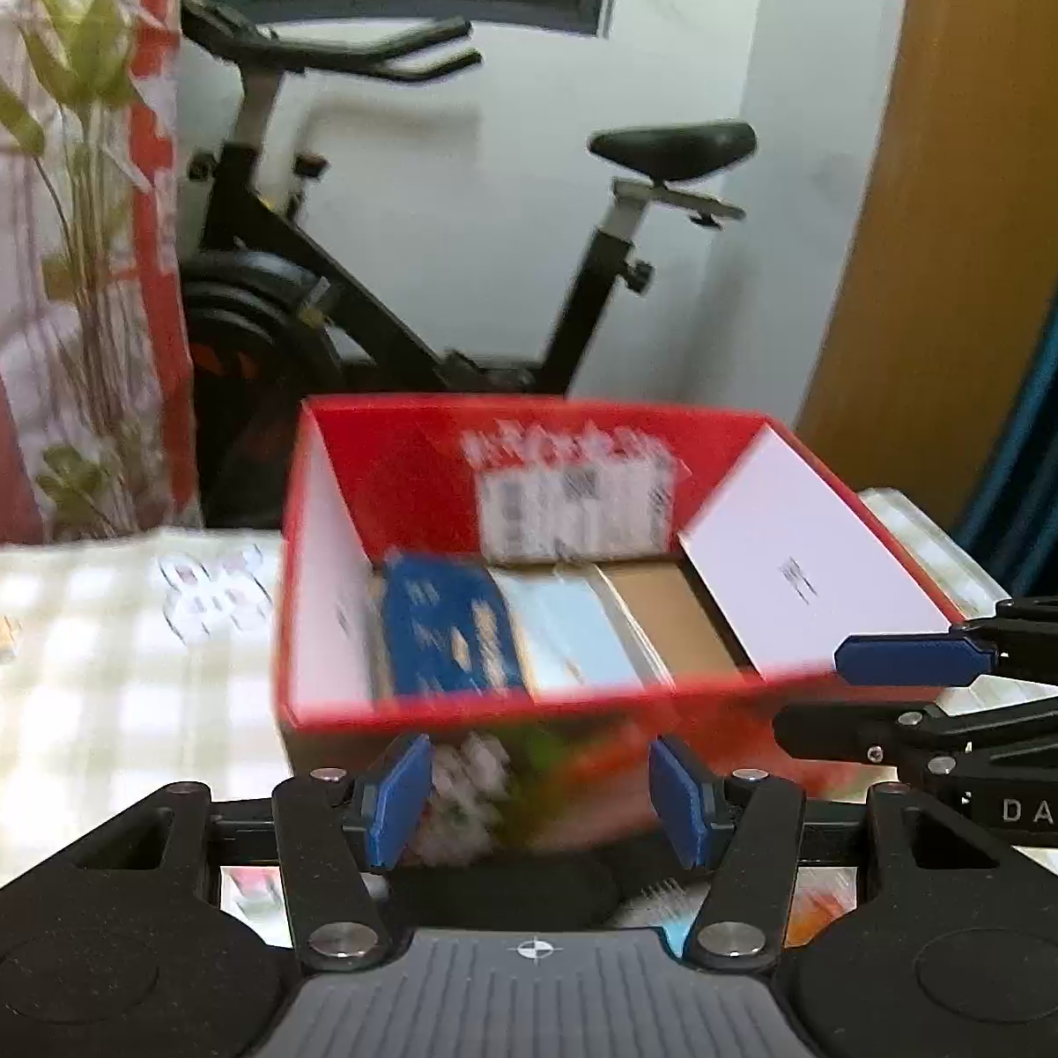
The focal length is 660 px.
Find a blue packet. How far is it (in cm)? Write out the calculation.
Position in the image: (448, 632)
Edges: (382, 626), (509, 620)
Apparent size = sqrt((509 - 382)^2 + (626 - 620)^2) = 127 px
Actual size: about 7.1 cm
Distance from the camera = focal length * actual size / apparent size = 660 * 7.1 / 127 = 36.9 cm
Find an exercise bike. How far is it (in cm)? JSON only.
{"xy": [267, 298], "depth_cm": 88.6}
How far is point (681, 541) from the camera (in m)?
0.473
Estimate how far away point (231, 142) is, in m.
0.736
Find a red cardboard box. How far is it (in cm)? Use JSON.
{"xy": [780, 552], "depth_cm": 39.5}
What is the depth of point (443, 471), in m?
0.398
